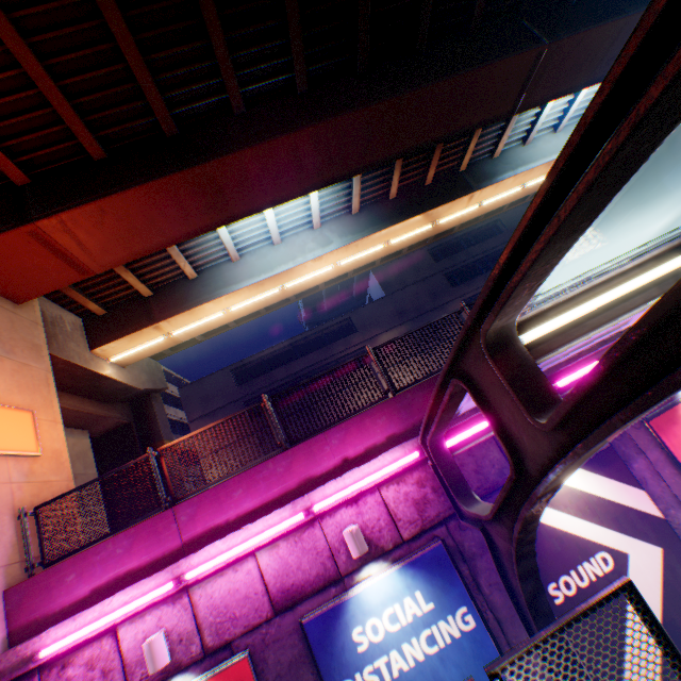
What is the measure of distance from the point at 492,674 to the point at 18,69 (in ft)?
36.6

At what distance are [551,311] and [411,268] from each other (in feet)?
97.9

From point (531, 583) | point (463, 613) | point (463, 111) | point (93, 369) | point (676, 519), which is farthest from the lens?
point (93, 369)

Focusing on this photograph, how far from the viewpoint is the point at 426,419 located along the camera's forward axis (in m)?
4.86

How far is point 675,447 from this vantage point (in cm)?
637

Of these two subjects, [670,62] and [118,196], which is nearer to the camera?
[670,62]

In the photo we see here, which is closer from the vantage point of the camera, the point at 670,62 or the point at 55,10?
the point at 670,62

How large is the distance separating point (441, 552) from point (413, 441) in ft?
6.09

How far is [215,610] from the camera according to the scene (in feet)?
18.4

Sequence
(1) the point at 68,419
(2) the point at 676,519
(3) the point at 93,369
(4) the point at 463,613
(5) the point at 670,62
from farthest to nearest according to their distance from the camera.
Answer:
(1) the point at 68,419 → (3) the point at 93,369 → (2) the point at 676,519 → (4) the point at 463,613 → (5) the point at 670,62

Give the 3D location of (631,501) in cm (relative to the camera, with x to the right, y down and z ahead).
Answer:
(517, 286, 605)

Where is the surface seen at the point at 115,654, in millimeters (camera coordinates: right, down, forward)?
(-3576, 4996, 5410)

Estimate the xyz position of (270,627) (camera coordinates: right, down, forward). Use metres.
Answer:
(-1.14, 4.67, 5.55)

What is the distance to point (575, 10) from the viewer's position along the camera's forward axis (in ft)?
33.4

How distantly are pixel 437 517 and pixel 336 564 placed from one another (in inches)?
76.5

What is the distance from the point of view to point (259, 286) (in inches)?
532

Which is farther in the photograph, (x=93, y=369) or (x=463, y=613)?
(x=93, y=369)

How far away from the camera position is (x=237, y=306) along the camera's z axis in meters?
13.9

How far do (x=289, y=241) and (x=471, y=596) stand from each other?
488 inches

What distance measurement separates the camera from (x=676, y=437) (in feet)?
21.1

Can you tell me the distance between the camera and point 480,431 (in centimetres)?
568

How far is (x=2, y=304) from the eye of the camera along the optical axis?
8586mm

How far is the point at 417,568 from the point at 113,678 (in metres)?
5.06
